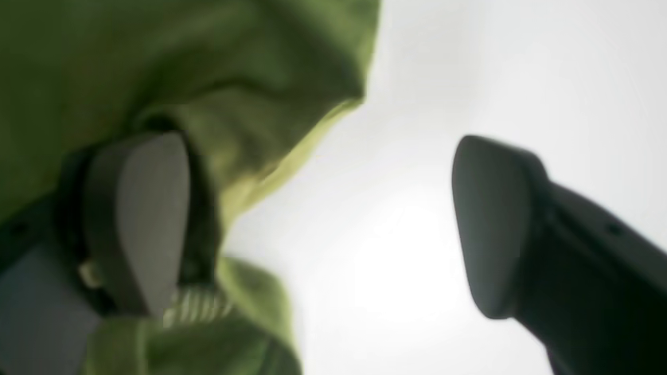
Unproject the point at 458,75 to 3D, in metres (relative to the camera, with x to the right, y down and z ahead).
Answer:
(0.067, -0.060, 0.237)

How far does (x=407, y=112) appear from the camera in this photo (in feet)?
0.763

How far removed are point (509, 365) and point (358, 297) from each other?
0.102m

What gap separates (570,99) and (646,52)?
0.059m

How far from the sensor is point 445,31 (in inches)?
9.21

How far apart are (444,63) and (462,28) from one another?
2.1cm

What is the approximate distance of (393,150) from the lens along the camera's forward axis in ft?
0.762

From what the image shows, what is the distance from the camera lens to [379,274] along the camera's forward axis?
0.235m

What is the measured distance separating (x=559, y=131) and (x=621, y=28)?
0.235 ft

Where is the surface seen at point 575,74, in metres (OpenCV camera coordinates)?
(0.137, -0.064, 0.252)

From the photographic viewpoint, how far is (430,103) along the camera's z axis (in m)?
0.235

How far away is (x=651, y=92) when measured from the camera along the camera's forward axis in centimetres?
26.5

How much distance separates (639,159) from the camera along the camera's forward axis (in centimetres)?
26.6

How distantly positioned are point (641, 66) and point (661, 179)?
0.069 metres

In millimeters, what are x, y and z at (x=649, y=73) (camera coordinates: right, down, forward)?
(186, -67, 263)

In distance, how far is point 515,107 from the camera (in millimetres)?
245

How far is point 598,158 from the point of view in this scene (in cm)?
25.9

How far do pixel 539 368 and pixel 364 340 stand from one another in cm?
11.0
